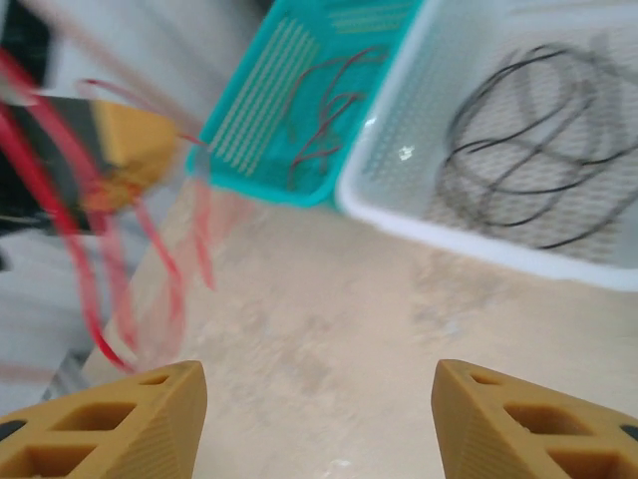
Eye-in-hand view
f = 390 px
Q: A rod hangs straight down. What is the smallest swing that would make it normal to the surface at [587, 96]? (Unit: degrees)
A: 1
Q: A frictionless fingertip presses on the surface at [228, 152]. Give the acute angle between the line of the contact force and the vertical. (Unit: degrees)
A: 80
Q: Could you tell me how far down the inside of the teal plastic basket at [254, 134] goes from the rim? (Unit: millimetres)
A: 102
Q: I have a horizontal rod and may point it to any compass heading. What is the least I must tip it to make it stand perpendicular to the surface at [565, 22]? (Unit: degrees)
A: 45
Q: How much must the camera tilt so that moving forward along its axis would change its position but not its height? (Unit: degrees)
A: 51
